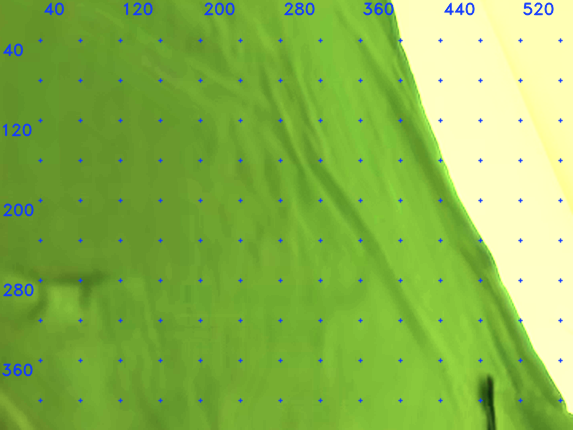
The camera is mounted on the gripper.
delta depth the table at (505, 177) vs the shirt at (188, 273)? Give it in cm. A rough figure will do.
49cm
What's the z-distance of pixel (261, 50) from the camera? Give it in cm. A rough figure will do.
55cm
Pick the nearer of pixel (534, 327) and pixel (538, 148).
pixel (534, 327)
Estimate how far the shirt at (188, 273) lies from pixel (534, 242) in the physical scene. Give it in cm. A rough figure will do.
53cm
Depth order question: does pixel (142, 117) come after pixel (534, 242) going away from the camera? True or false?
false
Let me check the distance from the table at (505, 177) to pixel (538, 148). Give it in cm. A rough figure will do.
20cm
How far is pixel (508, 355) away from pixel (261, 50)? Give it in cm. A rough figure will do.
25cm
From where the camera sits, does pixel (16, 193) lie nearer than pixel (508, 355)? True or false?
true
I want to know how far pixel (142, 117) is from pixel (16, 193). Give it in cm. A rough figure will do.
11cm
